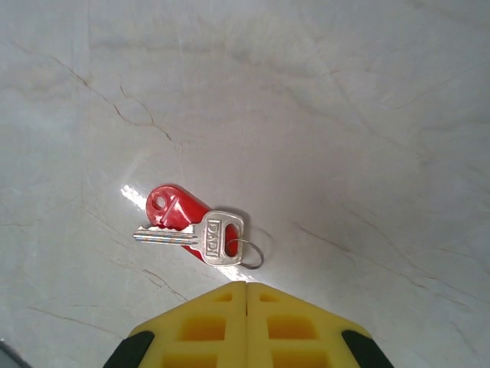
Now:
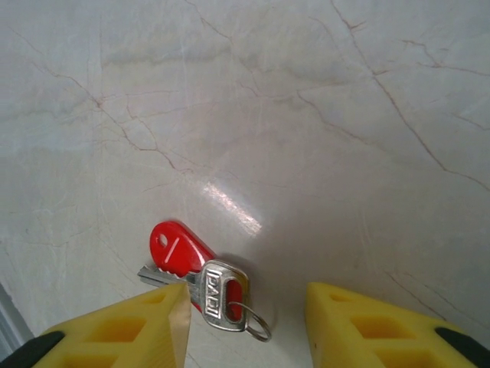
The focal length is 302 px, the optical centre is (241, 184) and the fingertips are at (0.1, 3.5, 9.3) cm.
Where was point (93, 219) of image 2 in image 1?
[75, 192]
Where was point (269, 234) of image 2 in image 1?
[257, 186]
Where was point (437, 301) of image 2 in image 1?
[371, 218]
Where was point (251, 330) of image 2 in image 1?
[243, 264]
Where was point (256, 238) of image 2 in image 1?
[246, 191]
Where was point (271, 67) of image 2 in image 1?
[258, 62]
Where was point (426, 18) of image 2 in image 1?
[363, 38]
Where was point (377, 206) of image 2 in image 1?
[334, 160]
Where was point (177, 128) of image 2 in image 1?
[174, 106]
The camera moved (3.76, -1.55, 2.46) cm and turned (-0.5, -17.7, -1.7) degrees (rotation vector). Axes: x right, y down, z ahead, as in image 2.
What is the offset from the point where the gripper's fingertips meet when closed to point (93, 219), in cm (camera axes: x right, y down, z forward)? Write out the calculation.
In image 1: (75, 192)
Lens distortion: small
With the camera's turn undone = (75, 192) rotated by (0.5, 17.7, 1.7) degrees = (182, 186)
Disparity in x = 182 − 93 = 89 px
Pixels from centre = 182 − 241 = -59 px
Depth = (focal length × move right − pixels from centre × move ahead) ÷ disparity = (302 × 3.76 − (-59) × 2.46) ÷ 89 = (1135.52 − (-145.14)) ÷ 89 = 1280.66 ÷ 89 = 14.4 cm
Right of the camera = (x − centre x) × depth ÷ focal length = (93 − 241) × 14.4 ÷ 302 = -7.1 cm
Down from the camera = (y − centre y) × depth ÷ focal length = (219 − 184) × 14.4 ÷ 302 = 1.7 cm
Offset = (right, down, depth) − fingertips = (-7.1, 1.7, 14.4) − (0.1, 3.5, 9.3) = (-7.2, -1.8, 5.1) cm
Would the fingertips close on that exact spot? no
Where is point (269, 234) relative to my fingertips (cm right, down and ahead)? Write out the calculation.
In image 1: (257, 186)
Lens distortion: small
With the camera's turn undone = (257, 186) rotated by (0.5, 17.7, 1.7) degrees = (355, 185)
Disparity in x = 355 − 269 = 86 px
Pixels from centre = 355 − 241 = 114 px
Depth = (focal length × move right − pixels from centre × move ahead) ÷ disparity = (302 × 3.76 − 114 × 2.46) ÷ 86 = (1135.52 − 280.44) ÷ 86 = 855.08 ÷ 86 = 9.9 cm
Right of the camera = (x − centre x) × depth ÷ focal length = (269 − 241) × 9.9 ÷ 302 = 0.9 cm
Down from the camera = (y − centre y) × depth ÷ focal length = (234 − 184) × 9.9 ÷ 302 = 1.6 cm
Offset = (right, down, depth) − fingertips = (0.9, 1.6, 9.9) − (0.1, 3.5, 9.3) = (0.8, -1.9, 0.6) cm
Would the fingertips close on that exact spot? maybe
